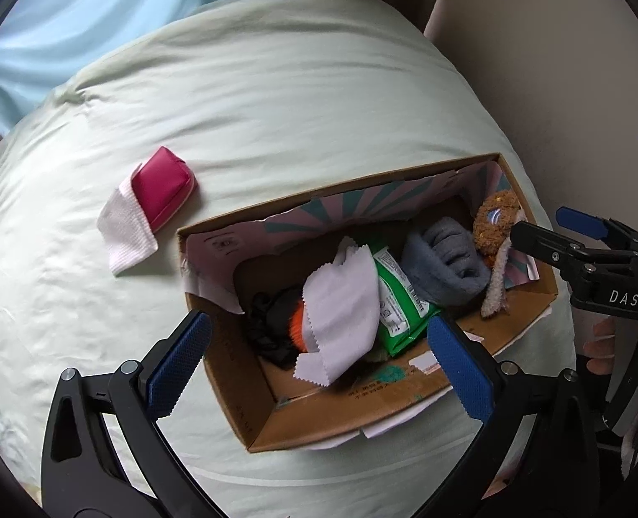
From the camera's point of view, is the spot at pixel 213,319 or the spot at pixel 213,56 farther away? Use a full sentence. Between the spot at pixel 213,319 and the spot at pixel 213,56, the one that lies farther from the camera is the spot at pixel 213,56.
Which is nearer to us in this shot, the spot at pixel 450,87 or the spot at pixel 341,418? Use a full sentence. Of the spot at pixel 450,87 and the spot at pixel 341,418, the shallower in depth is the spot at pixel 341,418.
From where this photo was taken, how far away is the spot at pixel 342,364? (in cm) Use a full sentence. The spot at pixel 342,364 is at a depth of 17.5 cm.
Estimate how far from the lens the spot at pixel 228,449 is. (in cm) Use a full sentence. The spot at pixel 228,449 lies at roughly 21.2 cm from the camera.
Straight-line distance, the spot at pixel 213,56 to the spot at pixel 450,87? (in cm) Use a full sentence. The real-world distance between the spot at pixel 213,56 and the spot at pixel 450,87 is approximately 42.5 cm.
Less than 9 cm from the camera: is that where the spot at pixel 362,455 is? No
